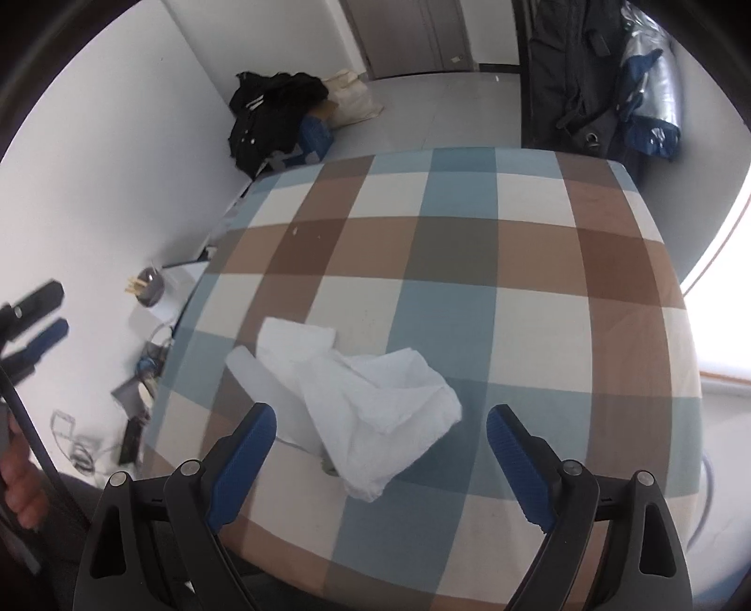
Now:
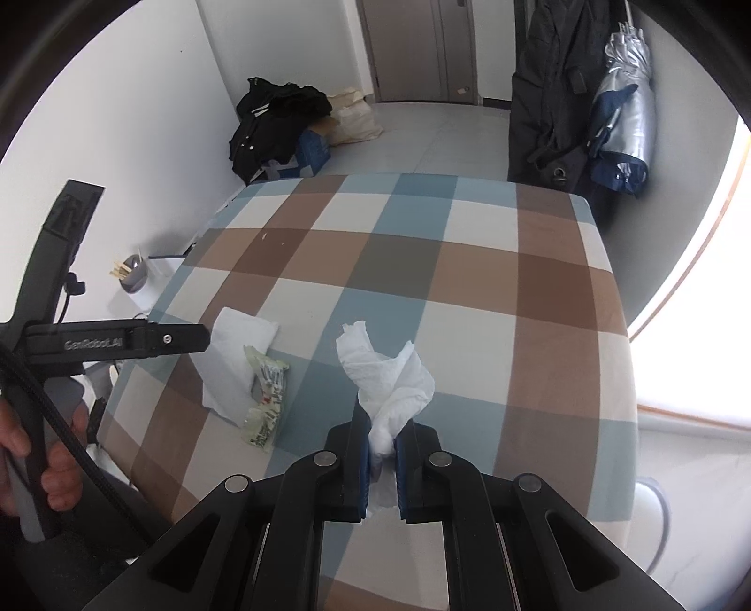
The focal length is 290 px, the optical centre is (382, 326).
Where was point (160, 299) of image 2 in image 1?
[186, 313]
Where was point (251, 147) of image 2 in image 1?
[253, 141]
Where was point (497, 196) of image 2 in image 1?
[540, 167]
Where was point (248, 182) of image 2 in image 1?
[254, 176]
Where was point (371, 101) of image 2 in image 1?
[366, 80]
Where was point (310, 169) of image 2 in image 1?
[315, 155]
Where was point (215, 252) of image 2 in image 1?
[241, 254]
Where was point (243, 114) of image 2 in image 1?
[237, 110]
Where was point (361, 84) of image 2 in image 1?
[352, 65]
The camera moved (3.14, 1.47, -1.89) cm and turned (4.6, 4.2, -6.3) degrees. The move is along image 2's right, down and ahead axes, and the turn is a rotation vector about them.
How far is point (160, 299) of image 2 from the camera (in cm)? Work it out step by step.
Same point in image 1: (186, 313)
Lens distortion: too large to triangulate
Depth ≈ 25.6 cm
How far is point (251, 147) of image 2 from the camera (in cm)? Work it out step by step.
Same point in image 1: (253, 141)
Lens distortion: too large to triangulate
Depth ≈ 81.8 cm
